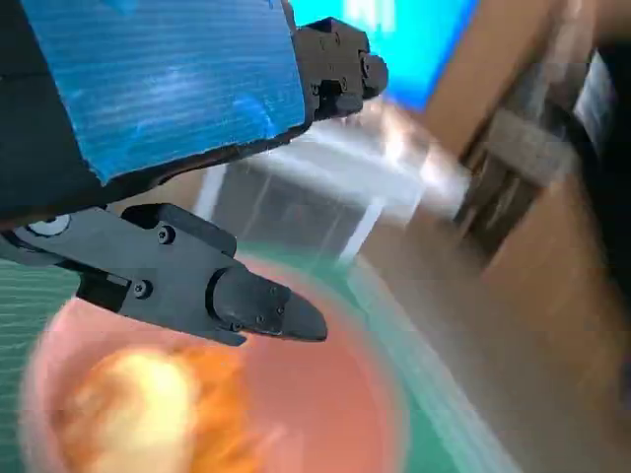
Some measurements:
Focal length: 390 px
What's the range from the camera to the bread near 139,415? (Unit: inches) Format: JSON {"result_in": 7.1}
What's the range from the camera to the blurred bowl near 335,395? (Unit: inches) Format: JSON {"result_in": 10.2}
What's the range from the camera to point 362,453? (Unit: inches) Format: JSON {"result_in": 8.7}
What's the range from the camera to point 220,263? (Unit: inches) Format: JSON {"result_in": 3.9}
What's the range from the camera to point 39,412? (Unit: inches) Format: JSON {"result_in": 5.9}
